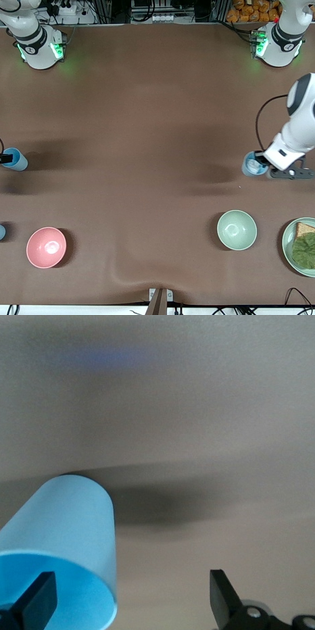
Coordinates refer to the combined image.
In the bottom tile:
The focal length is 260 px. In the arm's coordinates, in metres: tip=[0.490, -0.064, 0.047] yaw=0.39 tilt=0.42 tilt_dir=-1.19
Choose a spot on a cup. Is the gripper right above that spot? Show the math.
Cup: pixel (61, 538)
Going straight down, the gripper lands at: (136, 517)
Gap right in the picture ≈ -0.032 m
Gap up in the picture ≈ 0.045 m, ignoring height (the point only appears below the landing spot because of the viewpoint)
Picture right, in the arm's axes = (cos(yaw), sin(yaw)) = (cos(0.39), sin(0.39)) = (0.925, 0.380)
Picture up, in the arm's axes = (-sin(yaw), cos(yaw)) = (-0.380, 0.925)
Move = gap right · picture right + gap up · picture up = -0.032 · (0.925, 0.380) + 0.045 · (-0.380, 0.925) = (-0.047, 0.029) m
Goal = tip + move = (0.490, -0.064) + (-0.047, 0.029) = (0.443, -0.035) m
Length of the move = √((-0.047)² + 0.029²) = 0.055 m
Lined up (within 0.02 m)? 0.055 ≥ 0.02, so no
